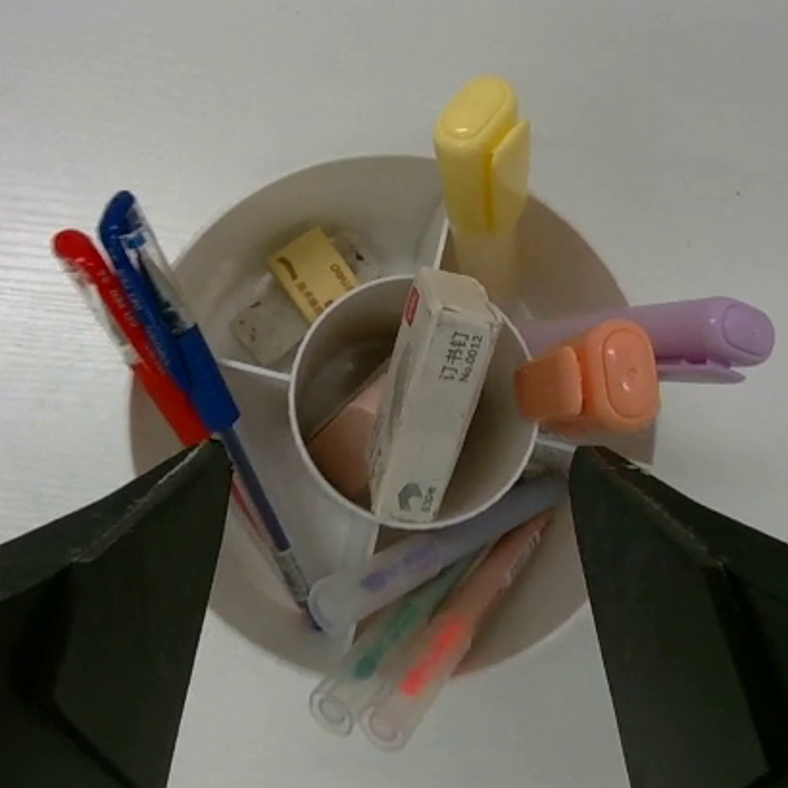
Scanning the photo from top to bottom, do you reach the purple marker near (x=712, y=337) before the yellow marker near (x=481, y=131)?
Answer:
no
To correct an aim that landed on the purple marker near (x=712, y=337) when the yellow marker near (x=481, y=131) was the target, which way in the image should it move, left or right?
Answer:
left
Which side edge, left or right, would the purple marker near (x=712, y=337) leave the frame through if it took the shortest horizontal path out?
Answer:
right
